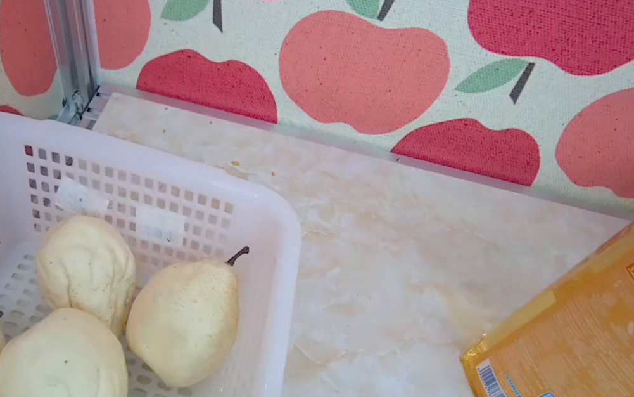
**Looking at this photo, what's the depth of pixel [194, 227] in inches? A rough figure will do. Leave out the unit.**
12

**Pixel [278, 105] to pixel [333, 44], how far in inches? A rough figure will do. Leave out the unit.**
4

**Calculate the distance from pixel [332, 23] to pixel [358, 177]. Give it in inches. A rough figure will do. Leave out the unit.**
6

